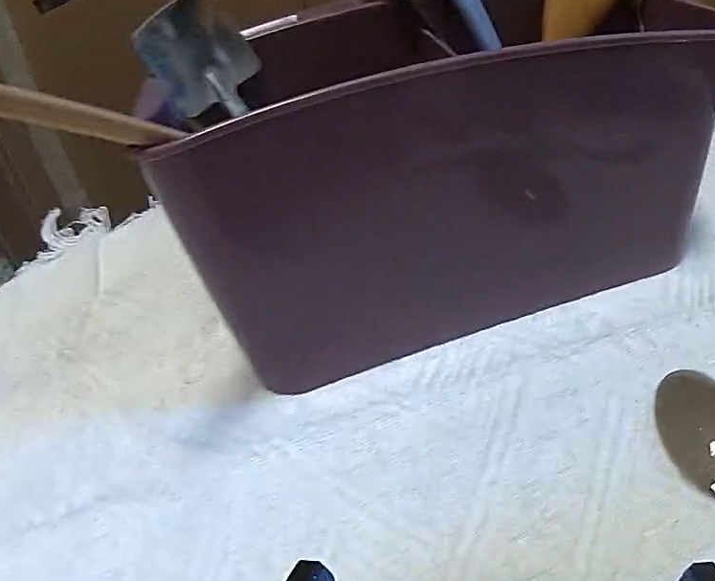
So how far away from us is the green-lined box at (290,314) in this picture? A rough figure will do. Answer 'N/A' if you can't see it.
N/A
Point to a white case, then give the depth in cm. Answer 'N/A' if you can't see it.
N/A
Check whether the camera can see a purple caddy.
Yes.
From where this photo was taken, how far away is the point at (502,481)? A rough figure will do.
16 centimetres.
